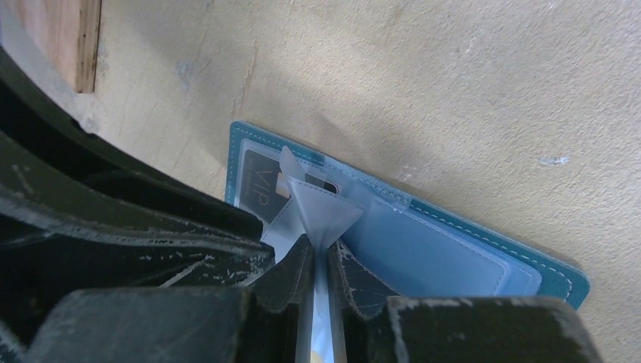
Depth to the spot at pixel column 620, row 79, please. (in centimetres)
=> 9
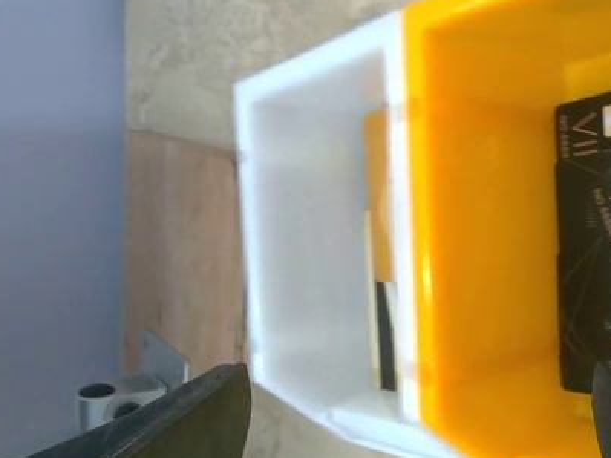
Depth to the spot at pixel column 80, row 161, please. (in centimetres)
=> 69
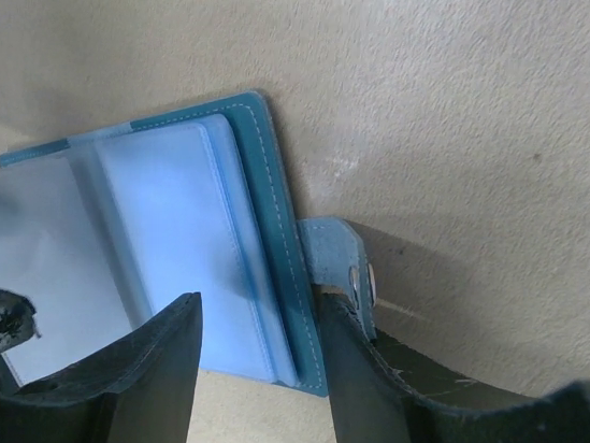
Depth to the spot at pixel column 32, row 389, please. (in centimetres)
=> 7
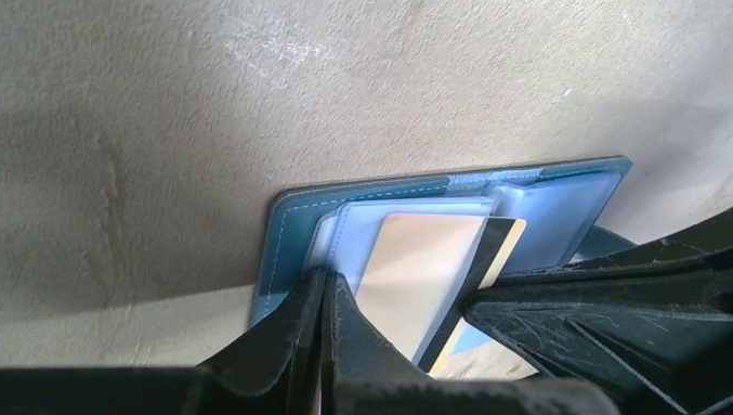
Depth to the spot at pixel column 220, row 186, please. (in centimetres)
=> 11
